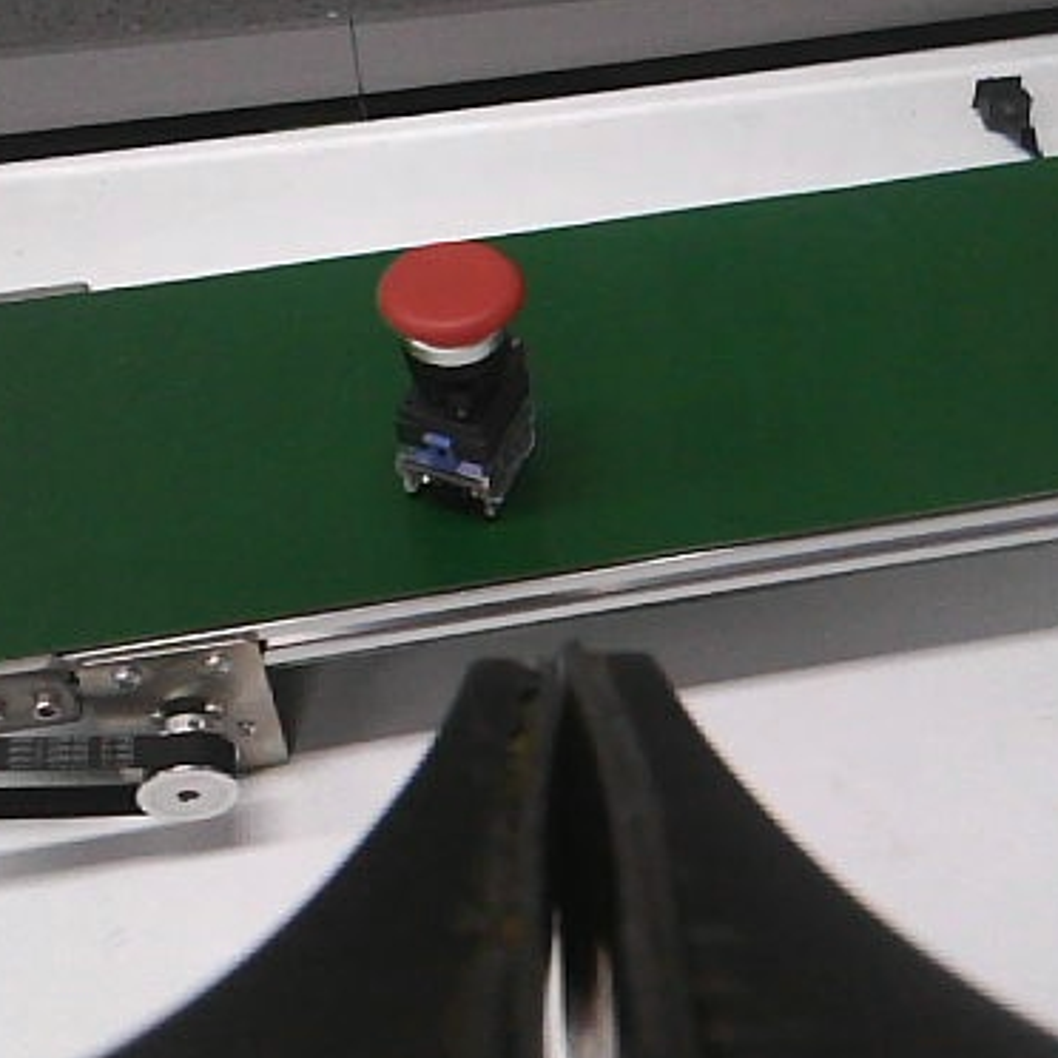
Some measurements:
Query: If you tore the picture into two strips with a vertical tear separating the green conveyor belt seen at (x=132, y=462) from the red button seen at (x=447, y=294), which strip would the red button seen at (x=447, y=294) be on, the left or right strip?
Result: right
Query: Using the usual image convention with the origin at the top-left corner, which has a smaller row index: the red button seen at (x=447, y=294) or the green conveyor belt seen at (x=132, y=462)?
Result: the red button
Query: If a finger tracing straight across the picture must touch the green conveyor belt seen at (x=132, y=462) before the red button seen at (x=447, y=294), does it start from the right or left?
Result: left
